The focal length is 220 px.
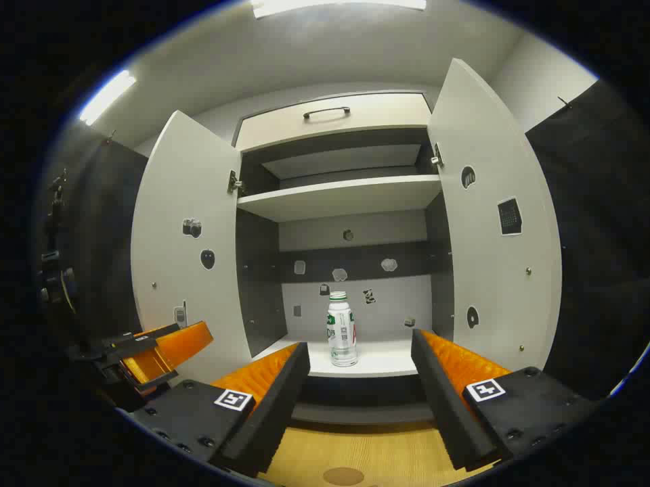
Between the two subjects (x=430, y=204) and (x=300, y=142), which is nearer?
(x=300, y=142)

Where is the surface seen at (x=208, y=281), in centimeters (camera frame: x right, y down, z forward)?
(-22.3, 7.8, 36.5)

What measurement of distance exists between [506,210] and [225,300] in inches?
19.94

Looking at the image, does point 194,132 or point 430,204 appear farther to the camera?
point 430,204

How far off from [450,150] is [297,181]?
57.1 cm

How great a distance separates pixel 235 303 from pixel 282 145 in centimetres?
44.7

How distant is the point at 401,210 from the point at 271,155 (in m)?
0.479

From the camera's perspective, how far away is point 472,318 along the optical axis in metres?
0.279

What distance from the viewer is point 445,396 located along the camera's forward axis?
0.059 m

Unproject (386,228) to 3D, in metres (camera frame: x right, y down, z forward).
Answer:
(0.215, -0.061, 0.731)

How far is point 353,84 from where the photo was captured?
1.120 m

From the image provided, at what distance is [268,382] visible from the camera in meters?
0.088

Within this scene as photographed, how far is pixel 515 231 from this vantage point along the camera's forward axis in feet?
0.553

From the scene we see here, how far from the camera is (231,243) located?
459 mm

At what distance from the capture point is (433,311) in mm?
617

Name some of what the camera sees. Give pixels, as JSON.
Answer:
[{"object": "coaster", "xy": [344, 475]}, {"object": "wooden table", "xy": [378, 453]}]

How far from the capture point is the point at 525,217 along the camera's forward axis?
0.146m

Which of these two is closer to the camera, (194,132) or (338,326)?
(194,132)
